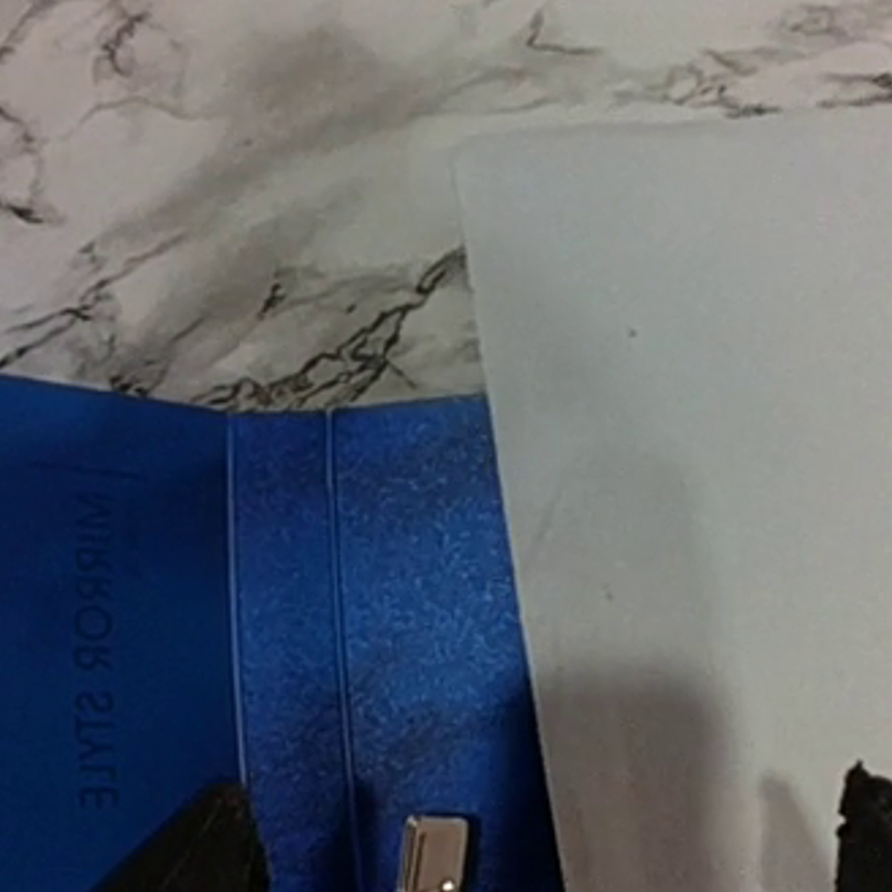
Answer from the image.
Packing a shelf left to right in the order shown in the photo, does the metal clip at (436,844) go in before or after the glossy deep-blue plastic folder at (1,613)? after
Which direction, right or left, do you sweep the glossy deep-blue plastic folder at (1,613) to get it closer to the gripper, as the camera sees it? right
In standard image coordinates, where y grows downward, which of the glossy deep-blue plastic folder at (1,613) or the metal clip at (436,844) has the smaller y value? the glossy deep-blue plastic folder
